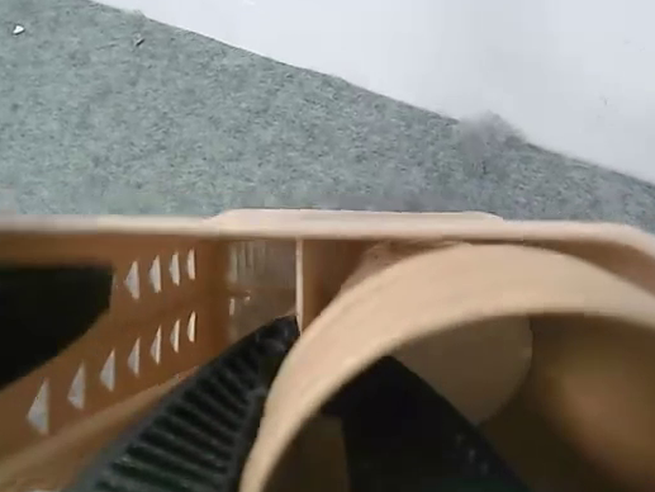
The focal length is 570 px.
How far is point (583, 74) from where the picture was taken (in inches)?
11.21

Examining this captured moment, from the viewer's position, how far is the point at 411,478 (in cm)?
8.5

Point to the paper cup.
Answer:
[482,299]

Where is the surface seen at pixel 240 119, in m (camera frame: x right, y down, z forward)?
(-0.051, -0.074, 0.334)

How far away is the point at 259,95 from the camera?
1.114 feet

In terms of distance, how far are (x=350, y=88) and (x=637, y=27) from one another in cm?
14.9

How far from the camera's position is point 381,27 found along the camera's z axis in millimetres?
317

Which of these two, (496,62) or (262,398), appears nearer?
(262,398)

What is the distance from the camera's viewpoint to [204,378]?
0.104m

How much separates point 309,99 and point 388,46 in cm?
5.4

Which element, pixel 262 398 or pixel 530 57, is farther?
pixel 530 57

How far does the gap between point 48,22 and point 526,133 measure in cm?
31.5

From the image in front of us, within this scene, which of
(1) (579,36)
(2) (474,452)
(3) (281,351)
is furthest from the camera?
(1) (579,36)

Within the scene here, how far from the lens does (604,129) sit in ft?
0.977

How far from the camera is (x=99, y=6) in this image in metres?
0.383

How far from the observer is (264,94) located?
34.0 centimetres

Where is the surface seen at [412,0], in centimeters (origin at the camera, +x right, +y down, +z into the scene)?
(4.5, -12.9, 29.9)

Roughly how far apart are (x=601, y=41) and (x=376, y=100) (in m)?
0.118
